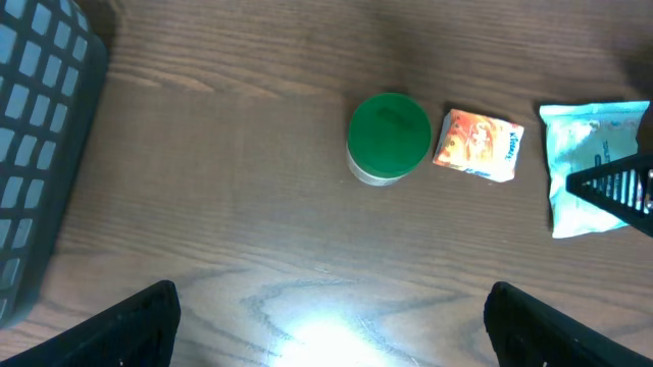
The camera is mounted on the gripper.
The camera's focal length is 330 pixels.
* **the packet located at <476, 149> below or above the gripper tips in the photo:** above
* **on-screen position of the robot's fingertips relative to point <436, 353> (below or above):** above
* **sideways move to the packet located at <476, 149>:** right 14 cm
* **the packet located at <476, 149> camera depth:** 31 cm
